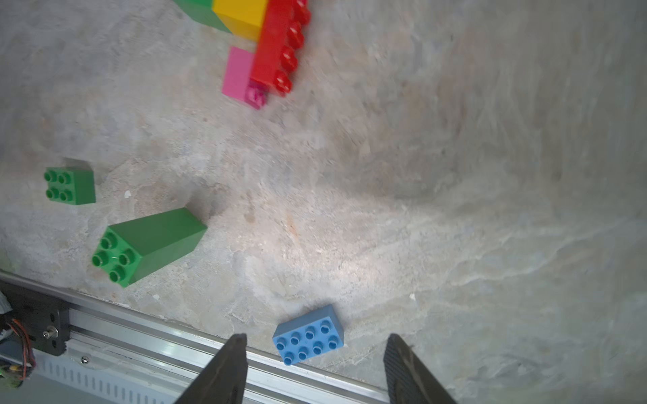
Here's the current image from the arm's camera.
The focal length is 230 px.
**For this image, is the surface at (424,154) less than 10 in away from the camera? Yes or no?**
yes

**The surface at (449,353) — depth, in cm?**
It's roughly 22.0 cm from the lens.

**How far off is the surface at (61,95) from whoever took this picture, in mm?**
The depth is 236 mm.

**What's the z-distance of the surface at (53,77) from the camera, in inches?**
That's 9.2 in.

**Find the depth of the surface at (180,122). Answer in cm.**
Roughly 22.0 cm from the viewpoint.

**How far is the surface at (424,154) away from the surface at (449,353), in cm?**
It's about 17.9 cm.

